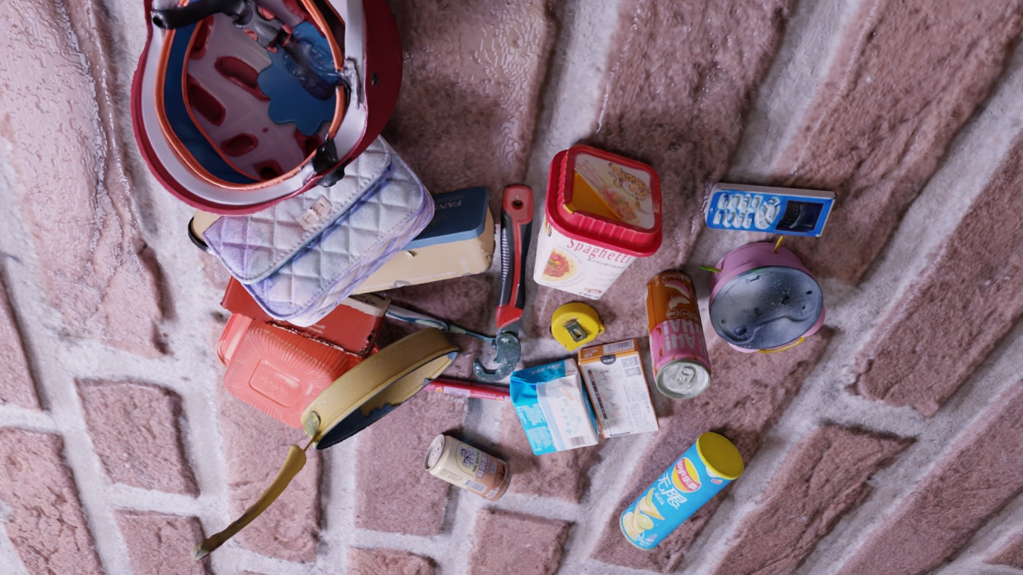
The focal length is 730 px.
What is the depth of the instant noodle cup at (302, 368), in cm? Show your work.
Edge pixels: (249, 322), (344, 374)
Physical size parallel to the image plane ≈ 13.2 cm
Apparent size = √((344 − 249)² + (374 − 322)²) = 108 px
Distance from the camera = focal length × physical size ÷ apparent size = 730 × 13.2 ÷ 108 = 89.2 cm
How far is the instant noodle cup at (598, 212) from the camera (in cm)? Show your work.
Edge pixels: (598, 148), (598, 299)
Physical size parallel to the image plane ≈ 15.2 cm
Apparent size = 299 − 148 = 151 px
Distance from the camera = focal length × physical size ÷ apparent size = 730 × 15.2 ÷ 151 = 73.5 cm
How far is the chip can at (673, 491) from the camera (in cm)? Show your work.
Edge pixels: (629, 543), (731, 442)
Physical size parallel to the image plane ≈ 20.2 cm
Apparent size = √((731 − 629)² + (543 − 442)²) = 144 px
Distance from the camera = focal length × physical size ÷ apparent size = 730 × 20.2 ÷ 144 = 102.4 cm
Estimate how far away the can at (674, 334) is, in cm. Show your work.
Edge pixels: (670, 269), (685, 399)
Physical size parallel to the image plane ≈ 14.0 cm
Apparent size = √((685 − 670)² + (399 − 269)²) = 131 px
Distance from the camera = focal length × physical size ÷ apparent size = 730 × 14.0 ÷ 131 = 78.0 cm
